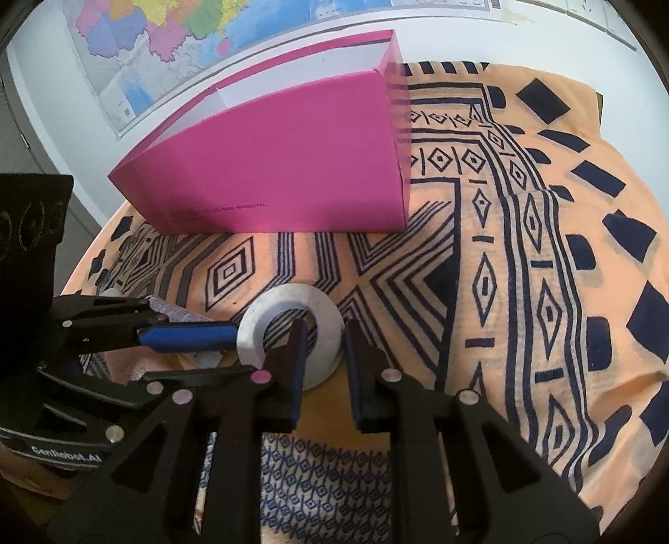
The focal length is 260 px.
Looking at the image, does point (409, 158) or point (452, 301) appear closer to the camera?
point (452, 301)

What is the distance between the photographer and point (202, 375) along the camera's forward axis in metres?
0.090

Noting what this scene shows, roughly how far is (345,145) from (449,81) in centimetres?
25.4

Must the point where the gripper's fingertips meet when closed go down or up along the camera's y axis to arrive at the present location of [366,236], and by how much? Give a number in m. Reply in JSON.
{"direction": "up", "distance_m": 0.055}

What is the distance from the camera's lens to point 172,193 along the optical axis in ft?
0.634

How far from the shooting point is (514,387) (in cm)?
8.4

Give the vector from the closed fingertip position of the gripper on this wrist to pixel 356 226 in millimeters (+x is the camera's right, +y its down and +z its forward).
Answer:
(21, -61, 42)

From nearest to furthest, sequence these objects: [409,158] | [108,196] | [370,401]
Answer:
[370,401]
[409,158]
[108,196]

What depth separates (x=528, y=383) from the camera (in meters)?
0.081

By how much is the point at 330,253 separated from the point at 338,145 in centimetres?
7.3

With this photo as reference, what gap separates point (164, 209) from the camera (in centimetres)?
22.1

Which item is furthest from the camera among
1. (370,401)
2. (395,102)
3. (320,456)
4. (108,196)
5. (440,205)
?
(108,196)

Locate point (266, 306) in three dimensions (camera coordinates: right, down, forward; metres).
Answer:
(-0.032, 0.024, 0.140)

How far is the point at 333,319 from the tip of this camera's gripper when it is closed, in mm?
10

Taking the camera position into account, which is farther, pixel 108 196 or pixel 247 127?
pixel 108 196

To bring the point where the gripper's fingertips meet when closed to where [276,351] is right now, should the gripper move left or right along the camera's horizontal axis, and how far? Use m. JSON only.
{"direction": "left", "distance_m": 0.020}

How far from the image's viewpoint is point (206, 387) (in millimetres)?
89

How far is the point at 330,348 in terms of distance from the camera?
11.9 centimetres

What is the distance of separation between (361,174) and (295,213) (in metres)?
0.060

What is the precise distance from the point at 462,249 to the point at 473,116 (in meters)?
0.234

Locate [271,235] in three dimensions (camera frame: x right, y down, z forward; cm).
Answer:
(-4.2, -2.2, 20.3)

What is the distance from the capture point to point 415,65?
24.5 cm

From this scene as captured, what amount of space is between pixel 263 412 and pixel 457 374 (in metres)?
0.086

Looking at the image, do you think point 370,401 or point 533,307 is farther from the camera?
point 533,307

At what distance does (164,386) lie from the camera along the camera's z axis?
77 millimetres

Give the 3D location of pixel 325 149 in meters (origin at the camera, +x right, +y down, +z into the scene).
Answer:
(0.001, -0.060, 0.126)

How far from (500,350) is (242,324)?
0.449ft
